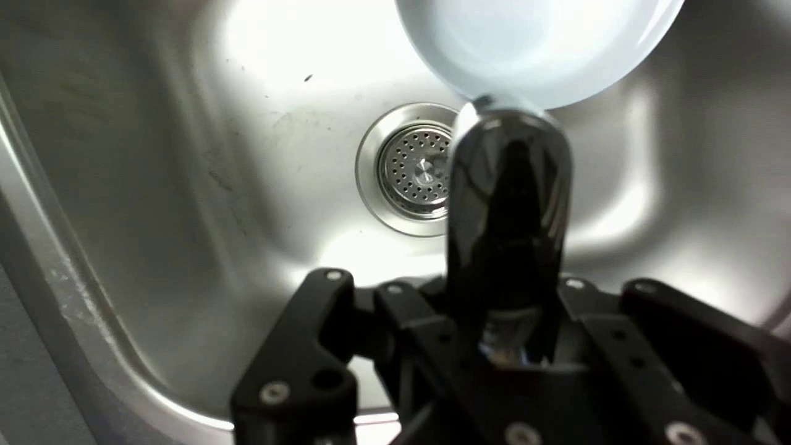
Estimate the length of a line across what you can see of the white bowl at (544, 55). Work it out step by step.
Real size: about 14.2 cm
Edge pixels: (418, 54), (648, 54)
Size in the image = 648 - 418 = 230 px
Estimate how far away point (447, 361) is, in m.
0.090
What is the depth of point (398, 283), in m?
0.123
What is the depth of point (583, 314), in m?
0.106
